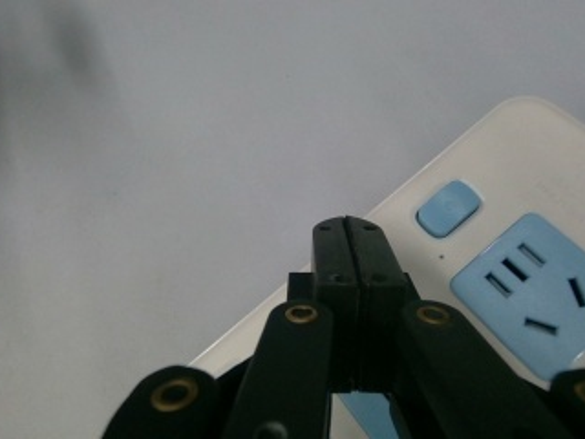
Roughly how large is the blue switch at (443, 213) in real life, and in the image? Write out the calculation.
Physical size ≈ 1.8 cm
Edge pixels: (426, 230), (469, 188)
Apparent size = √((469 - 426)² + (230 - 188)²) = 60 px
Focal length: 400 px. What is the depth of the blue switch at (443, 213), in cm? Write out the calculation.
Depth = focal length · physical size / apparent size = 400 · 1.8 / 60 = 12.0 cm
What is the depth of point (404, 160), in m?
0.159
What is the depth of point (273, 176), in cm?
17.0
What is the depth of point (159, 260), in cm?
16.7
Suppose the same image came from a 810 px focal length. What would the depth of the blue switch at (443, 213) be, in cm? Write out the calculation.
Depth = focal length · physical size / apparent size = 810 · 1.8 / 60 = 24.3 cm
